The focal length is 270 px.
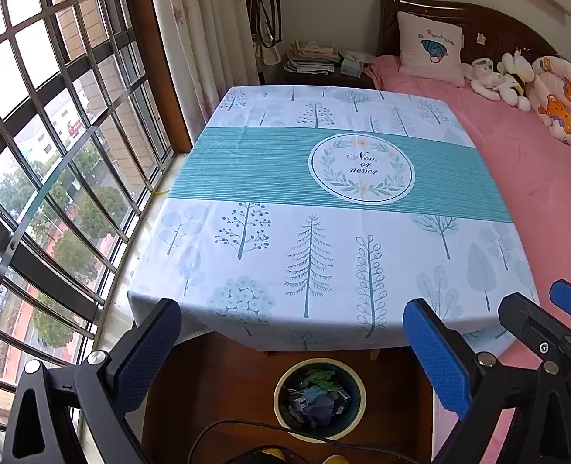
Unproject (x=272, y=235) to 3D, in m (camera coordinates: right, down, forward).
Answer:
(-0.019, 0.005, 0.399)

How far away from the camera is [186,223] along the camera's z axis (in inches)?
16.67

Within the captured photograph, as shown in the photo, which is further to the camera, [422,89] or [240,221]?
[422,89]

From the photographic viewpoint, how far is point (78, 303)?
0.586 metres

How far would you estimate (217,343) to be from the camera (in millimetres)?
936

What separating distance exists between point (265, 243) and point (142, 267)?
19.9cm

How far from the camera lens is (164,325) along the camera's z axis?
3.74 inches

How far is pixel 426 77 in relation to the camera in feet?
3.394

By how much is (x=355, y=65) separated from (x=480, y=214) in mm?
1070

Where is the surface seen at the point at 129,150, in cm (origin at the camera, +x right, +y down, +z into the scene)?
(-53.0, -27.0, 76.9)

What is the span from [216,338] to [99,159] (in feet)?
2.463

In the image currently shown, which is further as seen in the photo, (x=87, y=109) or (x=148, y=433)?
(x=148, y=433)

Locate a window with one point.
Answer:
(29,149)

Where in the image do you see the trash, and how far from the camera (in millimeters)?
(317, 402), 679 millimeters

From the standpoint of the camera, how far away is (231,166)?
1.626ft

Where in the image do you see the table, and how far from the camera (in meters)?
(335, 236), 0.391 meters

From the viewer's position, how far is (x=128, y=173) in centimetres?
80.0

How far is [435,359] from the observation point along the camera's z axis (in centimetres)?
7.8

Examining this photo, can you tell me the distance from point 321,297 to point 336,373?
0.506 metres
